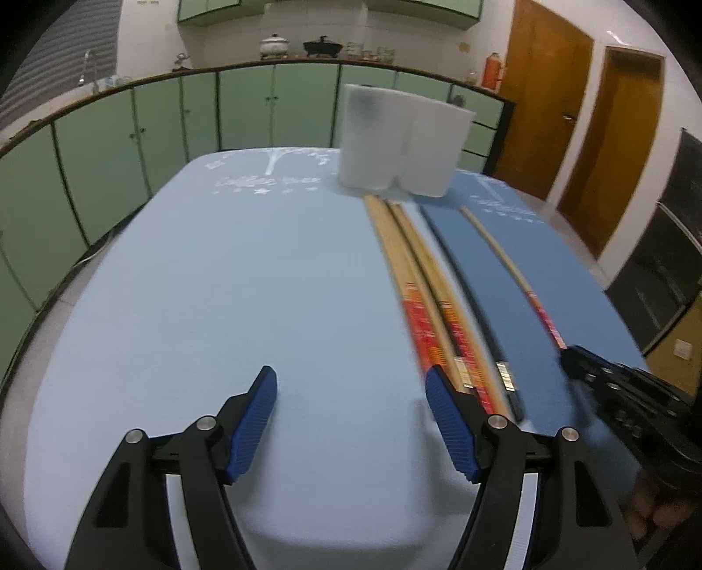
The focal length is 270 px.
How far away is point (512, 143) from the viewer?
181.9 cm

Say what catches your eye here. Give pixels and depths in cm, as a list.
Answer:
- light blue mat (197, 285): 16.7 cm
- holder (395, 140): 25.6 cm

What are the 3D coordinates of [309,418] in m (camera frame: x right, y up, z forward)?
(-0.020, -0.058, 0.119)

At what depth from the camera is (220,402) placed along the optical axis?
11.7 centimetres

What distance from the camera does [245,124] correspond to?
63.27 inches

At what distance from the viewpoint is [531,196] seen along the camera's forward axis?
6.842 ft

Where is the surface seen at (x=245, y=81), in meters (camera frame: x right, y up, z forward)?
(-0.757, 1.553, 1.341)

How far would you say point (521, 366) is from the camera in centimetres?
15.2

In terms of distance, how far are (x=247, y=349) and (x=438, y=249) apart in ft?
0.584

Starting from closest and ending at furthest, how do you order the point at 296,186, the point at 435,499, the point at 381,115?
1. the point at 435,499
2. the point at 381,115
3. the point at 296,186

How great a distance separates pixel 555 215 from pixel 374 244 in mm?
2638

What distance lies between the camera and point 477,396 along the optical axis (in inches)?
5.16

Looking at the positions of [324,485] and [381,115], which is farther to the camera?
[381,115]

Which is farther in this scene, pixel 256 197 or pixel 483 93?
pixel 483 93

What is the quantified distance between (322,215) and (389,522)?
0.785 feet

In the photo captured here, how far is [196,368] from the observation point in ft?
0.416

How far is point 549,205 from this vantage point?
2.047 metres

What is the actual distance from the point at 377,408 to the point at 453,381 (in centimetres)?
4.5
